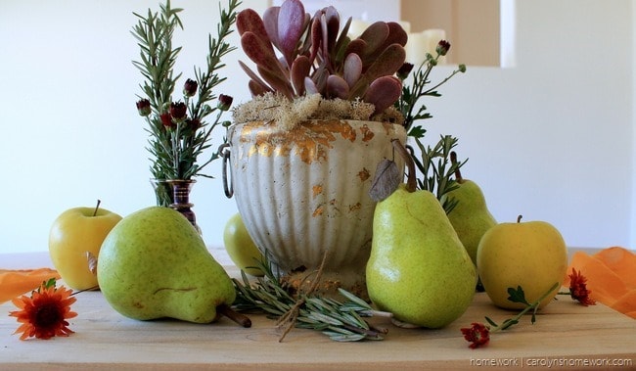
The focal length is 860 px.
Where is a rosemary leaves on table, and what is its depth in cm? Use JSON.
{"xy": [307, 308], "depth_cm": 66.1}
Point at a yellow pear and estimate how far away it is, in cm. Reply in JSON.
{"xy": [469, 212], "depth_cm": 80.9}
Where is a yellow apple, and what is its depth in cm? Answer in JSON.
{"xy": [522, 261], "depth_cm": 69.6}
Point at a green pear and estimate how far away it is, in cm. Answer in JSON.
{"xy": [418, 261], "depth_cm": 62.4}
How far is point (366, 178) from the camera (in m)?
0.70
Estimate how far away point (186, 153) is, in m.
0.87
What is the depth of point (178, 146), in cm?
86.3
